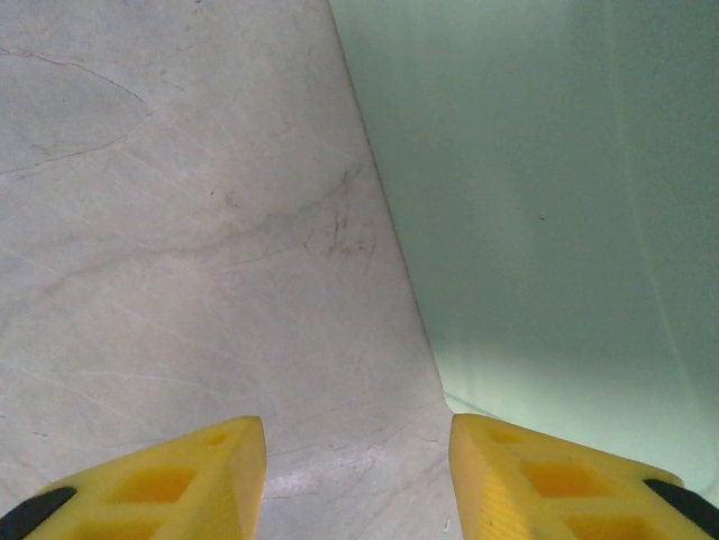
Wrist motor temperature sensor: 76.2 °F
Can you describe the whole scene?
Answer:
A pale, stone-like surface with veins and scratches fills the left side of the view. A smooth, pale green object takes up much of the right side. Two jaws reach in from the bottom corners.
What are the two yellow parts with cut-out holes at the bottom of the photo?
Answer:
Gripper fingers
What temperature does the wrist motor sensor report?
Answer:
The wrist motor sensor reports 76.2 °F.
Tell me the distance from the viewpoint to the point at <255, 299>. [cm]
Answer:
21.4
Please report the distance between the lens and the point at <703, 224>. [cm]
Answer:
10.8
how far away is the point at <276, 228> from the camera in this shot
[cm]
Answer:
21.8
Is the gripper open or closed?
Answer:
The gripper is open, with a gap between its fingers.
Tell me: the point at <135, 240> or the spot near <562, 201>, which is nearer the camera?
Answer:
spot near <562, 201>
